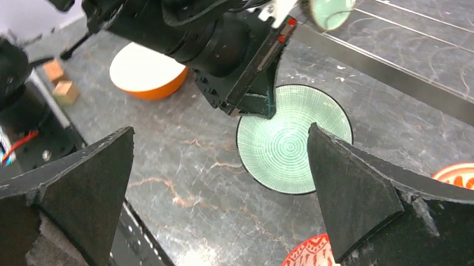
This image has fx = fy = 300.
- from the fingertips, is the smooth pale green bowl at [271, 139] under 40 cm away
Yes or no?
- Yes
